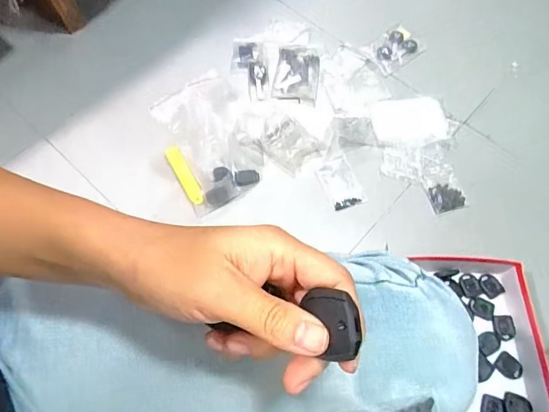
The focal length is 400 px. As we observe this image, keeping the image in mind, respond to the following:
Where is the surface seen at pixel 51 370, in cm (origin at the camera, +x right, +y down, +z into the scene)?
(-14.6, 10.8, 26.3)

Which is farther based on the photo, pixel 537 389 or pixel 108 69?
pixel 108 69

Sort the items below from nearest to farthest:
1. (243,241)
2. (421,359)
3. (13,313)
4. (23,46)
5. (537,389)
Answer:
(243,241), (421,359), (13,313), (537,389), (23,46)

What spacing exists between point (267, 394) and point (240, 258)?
104mm

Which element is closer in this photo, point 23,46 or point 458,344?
point 458,344

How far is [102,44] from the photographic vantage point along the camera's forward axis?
34.44 inches

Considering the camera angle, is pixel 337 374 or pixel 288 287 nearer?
pixel 288 287

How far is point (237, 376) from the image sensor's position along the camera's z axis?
0.24m

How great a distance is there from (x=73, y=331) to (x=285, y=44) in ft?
2.50

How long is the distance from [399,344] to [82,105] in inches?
32.52

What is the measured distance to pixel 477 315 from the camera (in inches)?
25.36

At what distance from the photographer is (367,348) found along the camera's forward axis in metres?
0.24

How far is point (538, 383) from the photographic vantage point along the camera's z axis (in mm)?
604

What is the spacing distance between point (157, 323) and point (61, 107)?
0.74 metres

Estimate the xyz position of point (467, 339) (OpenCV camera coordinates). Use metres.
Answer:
(0.119, 0.083, 0.249)

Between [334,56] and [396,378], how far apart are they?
2.463 ft

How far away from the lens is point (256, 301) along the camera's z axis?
0.572ft

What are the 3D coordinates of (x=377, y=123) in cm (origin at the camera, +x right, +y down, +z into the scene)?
(19.7, -15.9, 77.3)

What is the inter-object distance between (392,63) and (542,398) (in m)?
0.66

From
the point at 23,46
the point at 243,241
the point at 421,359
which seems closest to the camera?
the point at 243,241

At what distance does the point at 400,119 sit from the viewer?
0.79 meters

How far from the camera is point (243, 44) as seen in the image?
86.6cm

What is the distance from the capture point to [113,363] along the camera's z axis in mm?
257
